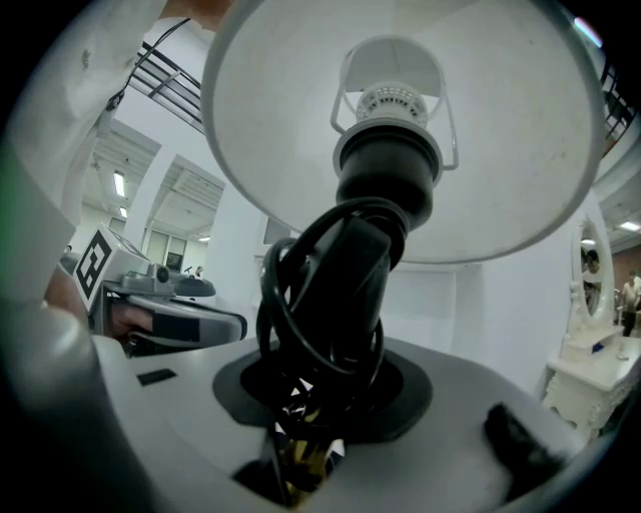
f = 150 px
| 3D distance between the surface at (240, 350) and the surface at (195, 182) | 10.7ft. |
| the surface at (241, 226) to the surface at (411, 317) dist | 5.0ft. |
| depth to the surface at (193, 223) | 13.0ft. |
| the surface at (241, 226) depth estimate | 4.5ft. |
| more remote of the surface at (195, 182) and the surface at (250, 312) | The surface at (195, 182). |
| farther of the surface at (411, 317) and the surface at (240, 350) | The surface at (411, 317). |
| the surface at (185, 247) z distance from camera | 17.4ft. |
